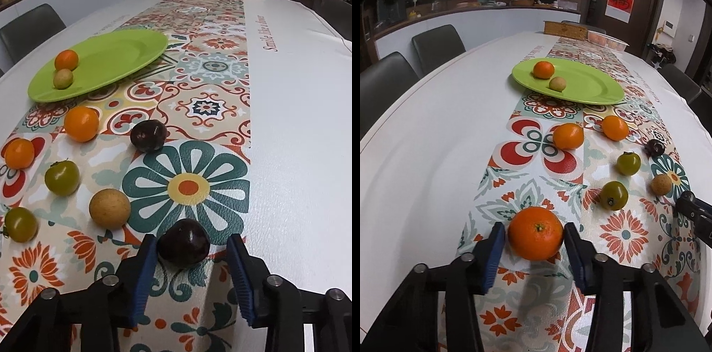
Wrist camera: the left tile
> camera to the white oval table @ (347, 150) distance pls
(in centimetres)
17.0 cm.
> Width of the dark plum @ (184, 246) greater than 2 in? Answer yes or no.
No.
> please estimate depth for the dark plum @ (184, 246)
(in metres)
0.110 m.
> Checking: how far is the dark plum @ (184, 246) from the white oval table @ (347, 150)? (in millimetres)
178 mm.
